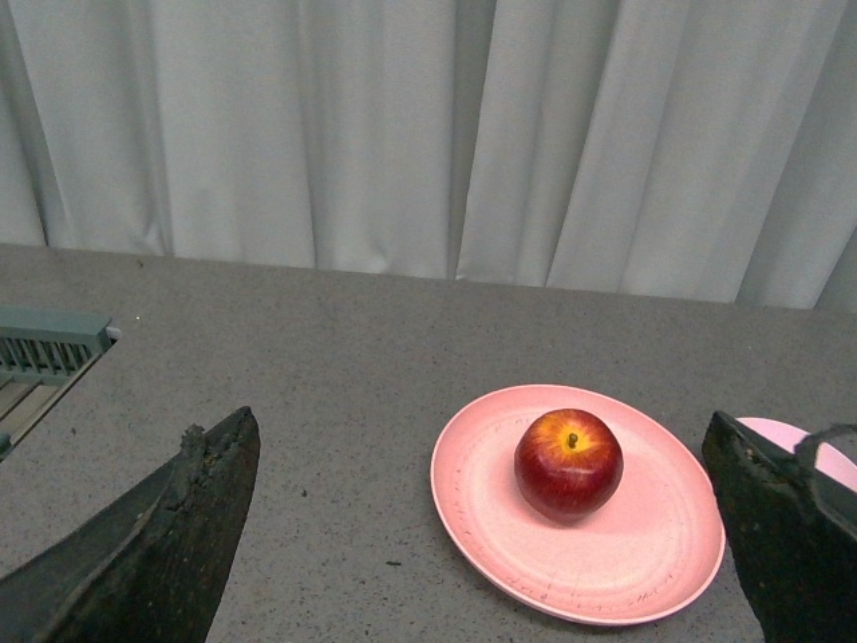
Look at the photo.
Prompt: In the photo, which way is toward the apple for the gripper, vertically speaking?
Response: down

Prompt: Which way should the gripper move sideways to get away from the apple, left or right?
Response: left

Prompt: Considering only up and down in the image, which one takes the gripper toward the plate near (630, 565)?
Response: down

